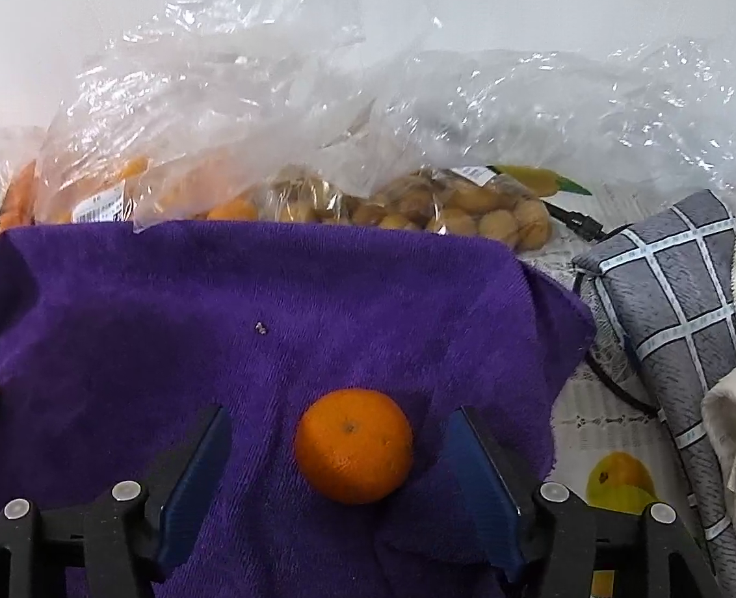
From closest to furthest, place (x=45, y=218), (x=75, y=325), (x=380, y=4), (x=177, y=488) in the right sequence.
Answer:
(x=177, y=488) < (x=380, y=4) < (x=75, y=325) < (x=45, y=218)

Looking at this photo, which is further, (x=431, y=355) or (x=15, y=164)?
(x=15, y=164)

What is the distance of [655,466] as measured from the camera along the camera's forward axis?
135 mm

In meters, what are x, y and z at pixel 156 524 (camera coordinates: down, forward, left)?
(0.043, 0.059, 0.039)

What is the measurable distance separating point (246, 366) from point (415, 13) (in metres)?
0.179

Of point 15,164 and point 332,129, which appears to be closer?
point 332,129

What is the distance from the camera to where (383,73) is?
16.5cm

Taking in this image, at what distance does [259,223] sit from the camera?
0.180m

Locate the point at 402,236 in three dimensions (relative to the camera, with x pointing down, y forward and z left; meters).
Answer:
(-0.027, 0.171, -0.015)

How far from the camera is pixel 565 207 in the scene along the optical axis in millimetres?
235

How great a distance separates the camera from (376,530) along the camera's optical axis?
0.407 ft

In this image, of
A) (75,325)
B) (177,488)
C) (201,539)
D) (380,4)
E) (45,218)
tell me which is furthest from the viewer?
(45,218)

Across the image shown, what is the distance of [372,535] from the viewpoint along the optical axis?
0.124m

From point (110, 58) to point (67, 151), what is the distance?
0.230ft

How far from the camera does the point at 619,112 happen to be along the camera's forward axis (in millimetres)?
122

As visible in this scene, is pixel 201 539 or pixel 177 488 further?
pixel 201 539

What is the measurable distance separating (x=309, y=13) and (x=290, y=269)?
0.128 m

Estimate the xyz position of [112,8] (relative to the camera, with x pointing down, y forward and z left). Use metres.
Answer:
(-0.208, 0.181, 0.174)

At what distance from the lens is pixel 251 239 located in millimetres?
180

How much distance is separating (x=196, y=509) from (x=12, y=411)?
0.566ft

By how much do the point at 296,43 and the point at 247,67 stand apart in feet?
0.107

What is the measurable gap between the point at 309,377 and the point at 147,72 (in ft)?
0.682

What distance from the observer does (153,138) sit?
0.201 metres
